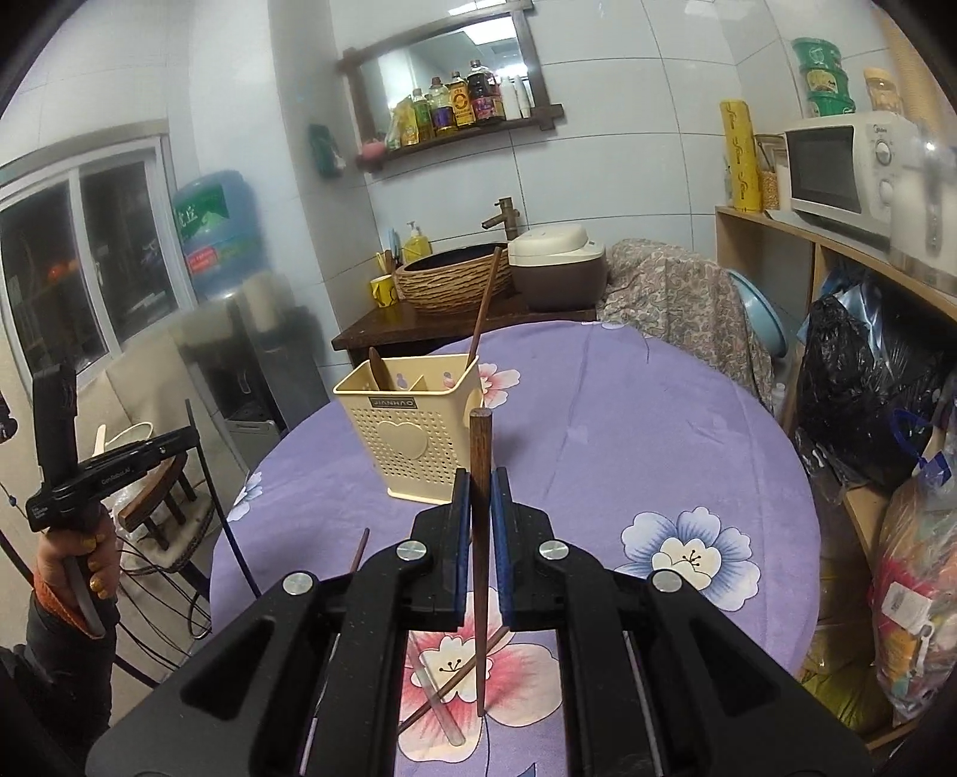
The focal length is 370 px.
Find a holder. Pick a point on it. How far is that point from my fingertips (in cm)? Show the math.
Where the fingertips would meet: pixel (482, 487), depth ≈ 12.9 cm
Holder: pixel (413, 443), depth ≈ 35.4 cm
Forward = object depth - fingertip depth = 35.4 - 12.9 = 22.5 cm
Right of the fingertips ≈ -6.5 cm
Down from the fingertips ≈ 2.0 cm
Distance = √(forward² + right² + down²) = √(22.5² + (-6.5)² + 2.0²) = 23.5 cm
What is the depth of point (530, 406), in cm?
52.5
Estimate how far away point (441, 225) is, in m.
1.275
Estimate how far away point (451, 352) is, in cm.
72.1
